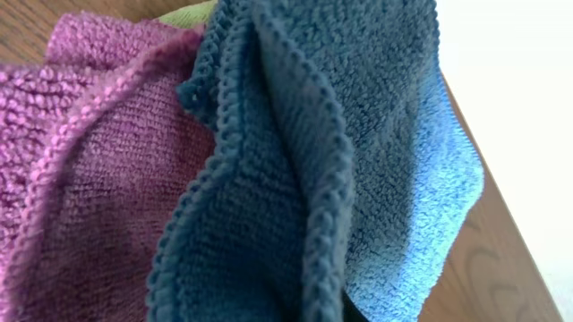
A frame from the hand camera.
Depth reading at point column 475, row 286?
393 millimetres.
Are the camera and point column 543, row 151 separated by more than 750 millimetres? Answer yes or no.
No.
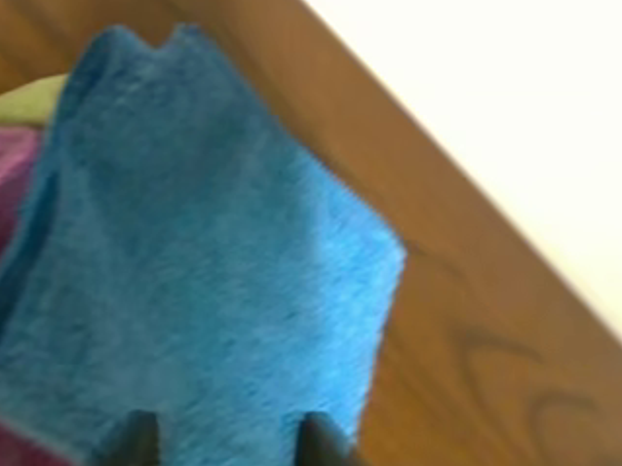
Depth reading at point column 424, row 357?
418 millimetres.
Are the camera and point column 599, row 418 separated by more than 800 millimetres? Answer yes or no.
No.
